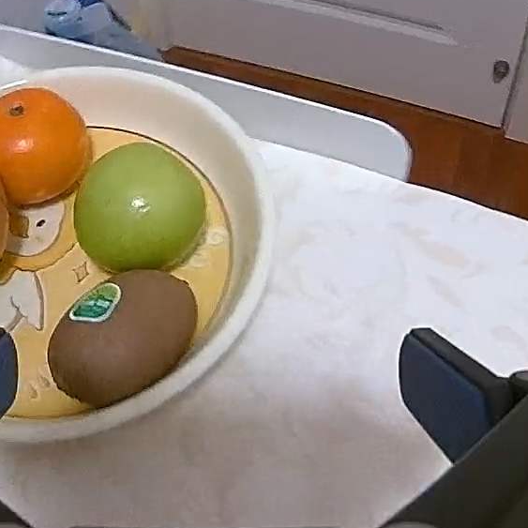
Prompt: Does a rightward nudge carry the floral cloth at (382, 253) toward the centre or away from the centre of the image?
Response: away from the centre

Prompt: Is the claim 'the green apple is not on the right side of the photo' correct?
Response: yes

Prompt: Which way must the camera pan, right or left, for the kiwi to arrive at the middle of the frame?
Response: left

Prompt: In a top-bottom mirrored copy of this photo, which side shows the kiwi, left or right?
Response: left

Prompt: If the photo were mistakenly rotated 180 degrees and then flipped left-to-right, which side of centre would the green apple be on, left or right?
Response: left

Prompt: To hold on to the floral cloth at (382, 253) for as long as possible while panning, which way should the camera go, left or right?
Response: right

